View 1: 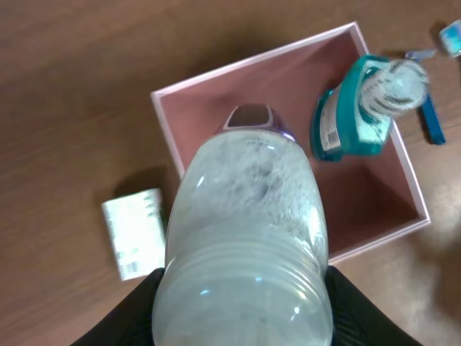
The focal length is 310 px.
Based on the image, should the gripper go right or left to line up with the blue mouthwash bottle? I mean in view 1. right
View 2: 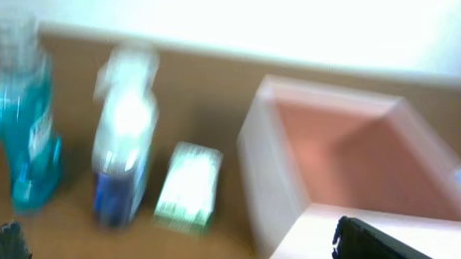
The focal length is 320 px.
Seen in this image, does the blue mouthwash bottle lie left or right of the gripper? left
